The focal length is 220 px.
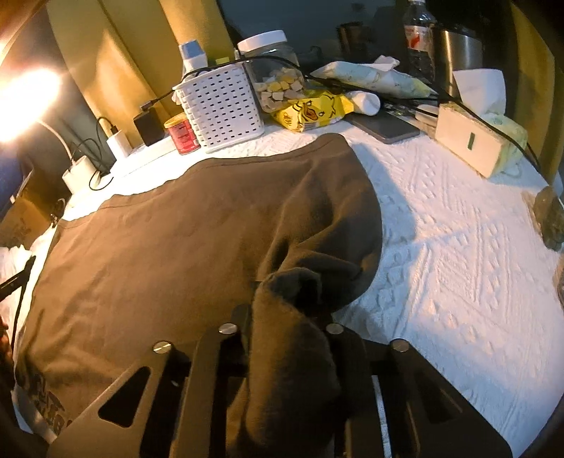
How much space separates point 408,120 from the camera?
0.24 metres

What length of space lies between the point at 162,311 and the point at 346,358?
13.2cm

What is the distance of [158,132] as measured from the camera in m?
0.33

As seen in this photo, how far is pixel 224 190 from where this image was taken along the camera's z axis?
0.20 m

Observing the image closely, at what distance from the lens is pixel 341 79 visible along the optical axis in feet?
0.72

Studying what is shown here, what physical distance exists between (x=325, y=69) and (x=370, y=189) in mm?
187

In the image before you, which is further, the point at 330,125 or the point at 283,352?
the point at 330,125

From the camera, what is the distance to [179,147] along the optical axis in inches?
12.18

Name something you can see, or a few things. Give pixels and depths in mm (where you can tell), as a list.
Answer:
- tissue box (476, 137)
- brown garment (176, 229): 186 mm
- yellow packet (310, 109): 242 mm

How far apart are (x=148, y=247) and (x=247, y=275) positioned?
115mm

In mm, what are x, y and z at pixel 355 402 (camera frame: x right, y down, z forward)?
(21, 49, 44)

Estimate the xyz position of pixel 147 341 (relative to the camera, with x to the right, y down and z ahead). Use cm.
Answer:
(-9.7, 8.2, 12.2)

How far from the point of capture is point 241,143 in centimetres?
28.5

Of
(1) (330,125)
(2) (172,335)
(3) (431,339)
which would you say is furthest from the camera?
(1) (330,125)

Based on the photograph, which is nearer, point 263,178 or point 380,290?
point 380,290

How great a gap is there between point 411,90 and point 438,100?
5.6 centimetres

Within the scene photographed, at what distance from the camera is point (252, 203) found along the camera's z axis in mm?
180

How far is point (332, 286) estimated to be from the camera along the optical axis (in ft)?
0.38
